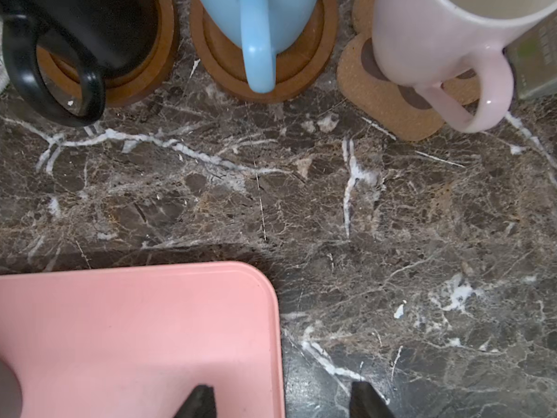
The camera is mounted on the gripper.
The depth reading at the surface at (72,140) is 249 mm.
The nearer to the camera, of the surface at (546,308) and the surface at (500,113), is the surface at (500,113).
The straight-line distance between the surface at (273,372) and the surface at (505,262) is 195 mm.
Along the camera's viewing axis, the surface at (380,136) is 240 mm out.
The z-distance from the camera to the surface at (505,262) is 235 mm.
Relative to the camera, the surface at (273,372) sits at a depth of 236 mm.
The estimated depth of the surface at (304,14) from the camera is 183 mm.
